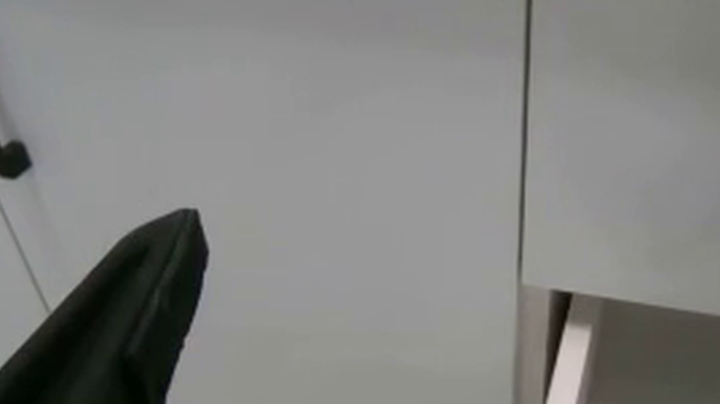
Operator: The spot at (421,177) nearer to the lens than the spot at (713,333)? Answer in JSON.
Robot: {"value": true}
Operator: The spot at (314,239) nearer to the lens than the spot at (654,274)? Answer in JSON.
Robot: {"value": false}
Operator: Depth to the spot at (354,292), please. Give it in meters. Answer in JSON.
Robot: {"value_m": 0.594}
